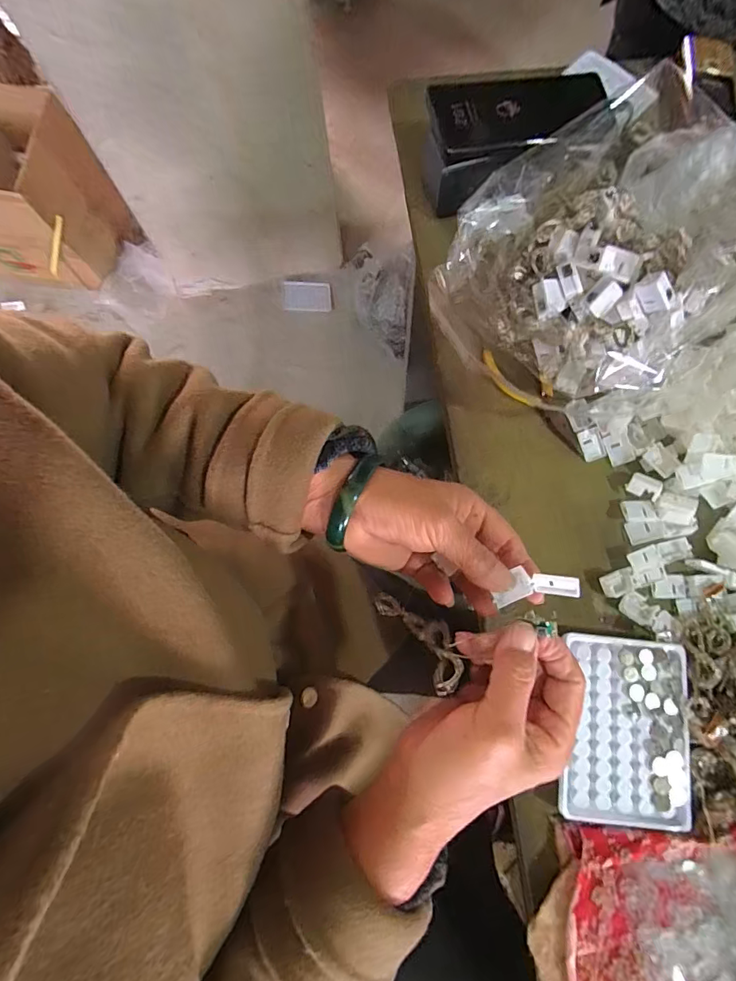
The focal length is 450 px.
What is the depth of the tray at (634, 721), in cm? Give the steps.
Opposite edges: (625, 638), (625, 828)
True span ≈ 14.3 cm
Span in pixels = 828 - 638 = 190 px
Distance = focal length × true span / span in pixels = 450 × 14.3 / 190 = 33.9 cm
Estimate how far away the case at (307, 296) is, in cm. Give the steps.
Opposite edges: (282, 296), (333, 297)
True span ≈ 14.0 cm
Span in pixels = √((333 - 282)² + (297 - 296)²) = 51 px
Distance = focal length × true span / span in pixels = 450 × 14.0 / 51 = 123.5 cm
